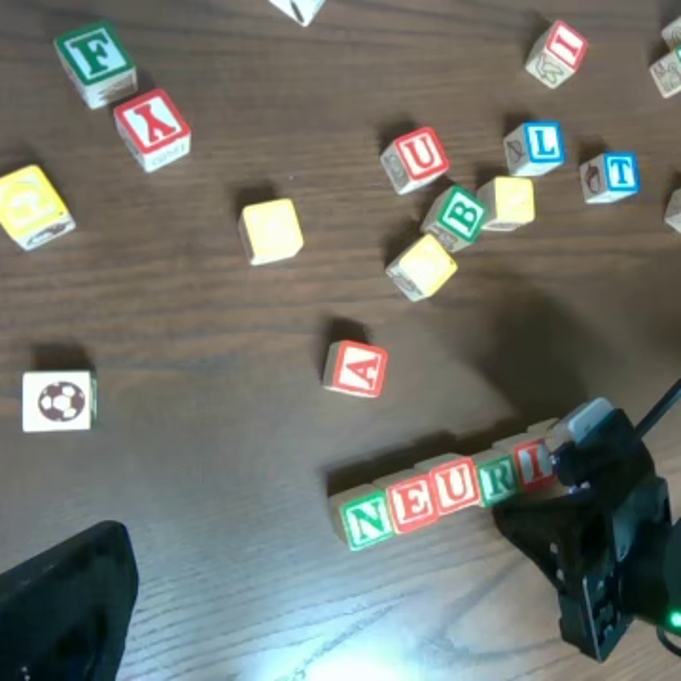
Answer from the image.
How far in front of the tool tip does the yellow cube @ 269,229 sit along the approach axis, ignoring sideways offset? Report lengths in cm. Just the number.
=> 28.6
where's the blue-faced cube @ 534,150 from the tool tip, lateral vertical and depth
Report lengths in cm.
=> right 7.5, up 0.2, forward 38.1
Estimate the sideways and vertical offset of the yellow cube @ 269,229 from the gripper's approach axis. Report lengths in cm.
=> left 9.4, down 2.9
